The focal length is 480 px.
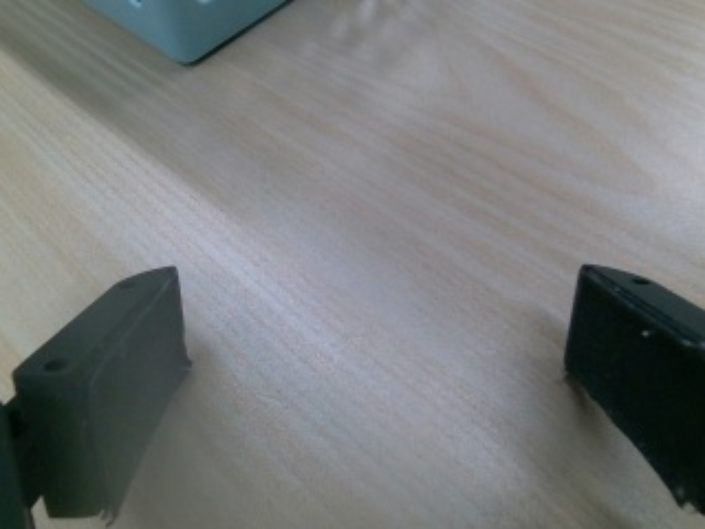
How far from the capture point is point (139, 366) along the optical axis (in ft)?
0.23

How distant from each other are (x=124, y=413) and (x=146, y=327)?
0.01 meters

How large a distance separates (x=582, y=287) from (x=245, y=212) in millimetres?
80

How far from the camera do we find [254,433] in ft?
0.32

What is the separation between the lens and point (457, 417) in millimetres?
100

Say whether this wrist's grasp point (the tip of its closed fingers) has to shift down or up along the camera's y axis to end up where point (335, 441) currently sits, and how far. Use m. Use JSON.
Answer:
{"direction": "down", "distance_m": 0.029}

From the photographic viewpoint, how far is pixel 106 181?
126mm

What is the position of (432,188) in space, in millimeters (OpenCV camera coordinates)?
(21, -20, 129)

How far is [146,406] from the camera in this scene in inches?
2.92

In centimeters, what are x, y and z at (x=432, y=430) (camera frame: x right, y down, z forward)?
(1.6, 3.4, 9.8)

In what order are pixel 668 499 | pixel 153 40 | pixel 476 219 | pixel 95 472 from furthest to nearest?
1. pixel 153 40
2. pixel 476 219
3. pixel 668 499
4. pixel 95 472

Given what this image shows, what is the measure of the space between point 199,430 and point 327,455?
1.04 inches

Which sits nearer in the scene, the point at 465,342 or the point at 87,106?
the point at 465,342

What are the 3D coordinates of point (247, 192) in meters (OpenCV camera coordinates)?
(-0.028, -0.019, 0.126)

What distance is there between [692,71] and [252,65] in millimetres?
140

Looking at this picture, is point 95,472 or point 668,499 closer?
point 95,472

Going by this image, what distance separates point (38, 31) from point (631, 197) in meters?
0.19

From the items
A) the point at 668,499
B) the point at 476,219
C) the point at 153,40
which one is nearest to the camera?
the point at 668,499

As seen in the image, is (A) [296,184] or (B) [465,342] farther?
(A) [296,184]

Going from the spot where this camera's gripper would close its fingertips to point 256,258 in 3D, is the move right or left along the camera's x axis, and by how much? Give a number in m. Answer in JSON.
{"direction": "left", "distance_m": 0.028}

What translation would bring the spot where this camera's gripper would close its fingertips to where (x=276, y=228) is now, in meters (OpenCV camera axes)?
(-0.024, -0.016, 0.009)

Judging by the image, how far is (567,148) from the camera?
138mm

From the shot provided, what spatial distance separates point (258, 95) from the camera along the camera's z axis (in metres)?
0.14

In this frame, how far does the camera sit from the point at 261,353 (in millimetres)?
105

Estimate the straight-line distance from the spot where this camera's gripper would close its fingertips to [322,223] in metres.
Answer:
0.02

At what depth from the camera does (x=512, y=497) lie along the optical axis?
93 mm

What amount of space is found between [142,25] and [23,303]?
0.09m
